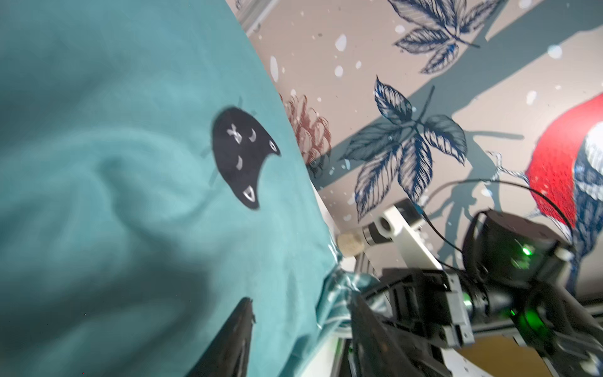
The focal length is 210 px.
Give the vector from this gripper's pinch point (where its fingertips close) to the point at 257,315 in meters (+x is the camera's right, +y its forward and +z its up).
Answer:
(-0.028, 0.042, -0.029)

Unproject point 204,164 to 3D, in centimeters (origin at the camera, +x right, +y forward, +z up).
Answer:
(-5.5, 12.2, 1.1)

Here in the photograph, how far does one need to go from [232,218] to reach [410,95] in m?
0.538

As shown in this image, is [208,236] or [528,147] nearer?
[208,236]

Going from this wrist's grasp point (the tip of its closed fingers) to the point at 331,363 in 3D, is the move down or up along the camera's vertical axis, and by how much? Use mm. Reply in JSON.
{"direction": "down", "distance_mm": 230}

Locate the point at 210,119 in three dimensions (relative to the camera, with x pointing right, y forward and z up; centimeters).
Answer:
(-5.8, 13.6, 3.9)

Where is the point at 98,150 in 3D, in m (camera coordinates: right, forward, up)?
(-0.073, 0.077, 0.012)

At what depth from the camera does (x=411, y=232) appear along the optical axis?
26.1 cm

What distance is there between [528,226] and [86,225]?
1.228ft

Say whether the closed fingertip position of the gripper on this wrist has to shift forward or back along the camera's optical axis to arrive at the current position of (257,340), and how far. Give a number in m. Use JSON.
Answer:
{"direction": "forward", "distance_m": 0.042}

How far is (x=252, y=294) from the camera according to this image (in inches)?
5.38

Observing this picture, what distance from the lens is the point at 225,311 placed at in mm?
116

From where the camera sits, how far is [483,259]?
247 mm

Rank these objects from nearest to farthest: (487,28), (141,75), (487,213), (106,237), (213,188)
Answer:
1. (106,237)
2. (141,75)
3. (213,188)
4. (487,213)
5. (487,28)

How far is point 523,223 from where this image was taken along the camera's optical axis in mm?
244

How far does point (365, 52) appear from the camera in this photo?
0.527m

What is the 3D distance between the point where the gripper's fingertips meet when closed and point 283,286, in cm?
7.7

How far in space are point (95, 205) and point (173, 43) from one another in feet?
0.324

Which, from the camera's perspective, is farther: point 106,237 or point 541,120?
point 541,120

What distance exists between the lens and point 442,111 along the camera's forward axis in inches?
19.47

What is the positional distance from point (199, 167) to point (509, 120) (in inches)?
24.32

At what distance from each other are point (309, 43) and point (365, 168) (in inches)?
14.06

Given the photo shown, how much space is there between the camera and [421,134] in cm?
52.4

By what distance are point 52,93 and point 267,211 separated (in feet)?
0.402

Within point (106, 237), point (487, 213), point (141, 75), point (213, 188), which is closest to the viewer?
point (106, 237)

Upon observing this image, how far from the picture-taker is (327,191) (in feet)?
2.209

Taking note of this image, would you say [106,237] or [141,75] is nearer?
[106,237]
